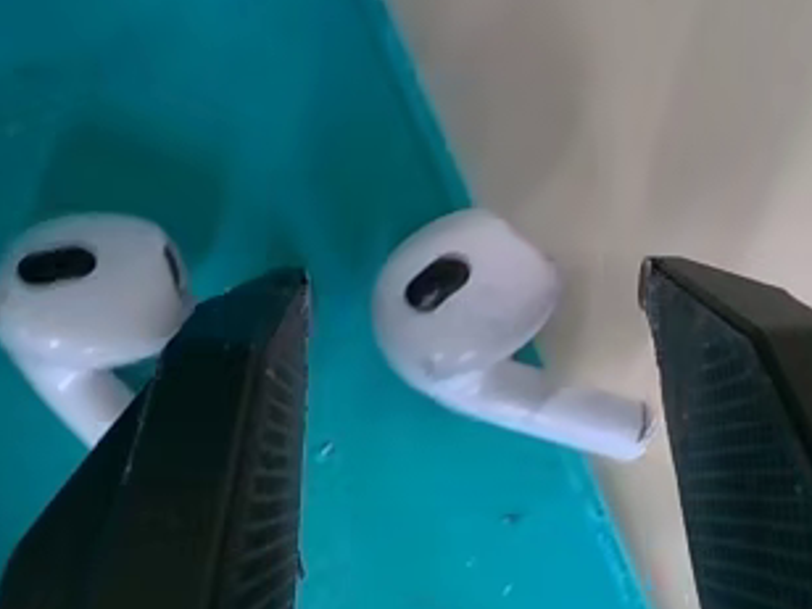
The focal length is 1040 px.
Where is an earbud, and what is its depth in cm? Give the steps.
Position in the image: (467, 291)
Endpoints: (401, 244), (613, 457)
Span in the image = sqrt((613 - 401)**2 + (457 - 244)**2) = 301 px
Real span ~ 3.1 cm
Depth = focal length * real span / span in the image = 1040 * 3.1 / 301 = 10.7 cm
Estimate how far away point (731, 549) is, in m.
0.077
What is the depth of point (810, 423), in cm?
6.8
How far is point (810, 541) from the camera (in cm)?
6.5
